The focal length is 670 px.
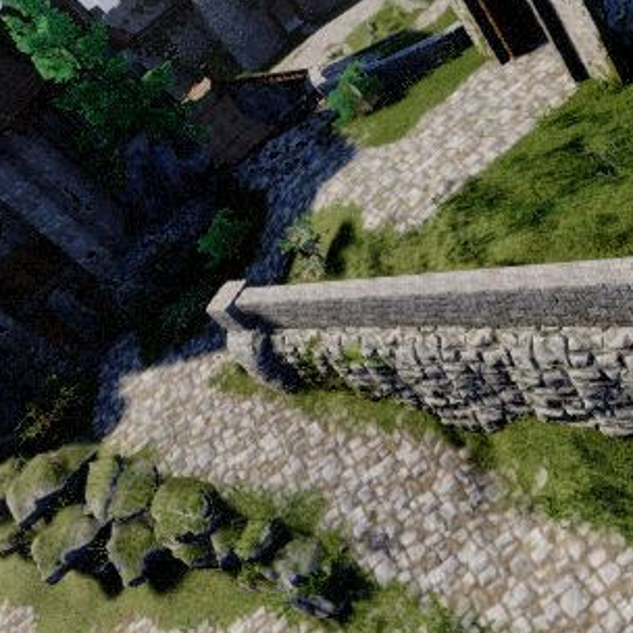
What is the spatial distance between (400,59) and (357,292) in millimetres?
9760

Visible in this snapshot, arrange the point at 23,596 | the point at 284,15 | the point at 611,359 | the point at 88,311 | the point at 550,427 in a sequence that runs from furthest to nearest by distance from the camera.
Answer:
the point at 284,15
the point at 88,311
the point at 23,596
the point at 550,427
the point at 611,359

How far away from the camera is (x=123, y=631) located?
1895 centimetres

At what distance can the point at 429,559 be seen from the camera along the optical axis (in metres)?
13.6

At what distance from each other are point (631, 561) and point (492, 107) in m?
10.0

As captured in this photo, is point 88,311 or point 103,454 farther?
point 88,311

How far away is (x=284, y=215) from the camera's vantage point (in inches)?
796

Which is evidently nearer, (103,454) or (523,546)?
(523,546)

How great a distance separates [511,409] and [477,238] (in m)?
3.40

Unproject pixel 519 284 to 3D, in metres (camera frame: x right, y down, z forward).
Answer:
(3.36, -0.54, 10.53)

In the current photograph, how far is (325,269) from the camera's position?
16.8 metres

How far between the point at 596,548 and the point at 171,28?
57.2 metres

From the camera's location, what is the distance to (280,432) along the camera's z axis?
17.7 m

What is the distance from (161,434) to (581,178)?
45.1 feet

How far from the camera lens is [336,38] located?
45995 mm

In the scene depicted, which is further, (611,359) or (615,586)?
(615,586)

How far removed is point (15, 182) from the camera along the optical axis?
21922 millimetres

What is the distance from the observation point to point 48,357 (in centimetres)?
2443

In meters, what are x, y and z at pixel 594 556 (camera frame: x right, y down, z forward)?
(4.93, 4.19, 11.52)

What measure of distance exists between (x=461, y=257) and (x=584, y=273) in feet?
10.9

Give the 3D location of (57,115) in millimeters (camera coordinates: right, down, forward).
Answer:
(-10131, -8173, 27846)

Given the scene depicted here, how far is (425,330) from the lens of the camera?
43.1ft

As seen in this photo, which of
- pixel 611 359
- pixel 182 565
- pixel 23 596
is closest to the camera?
pixel 611 359
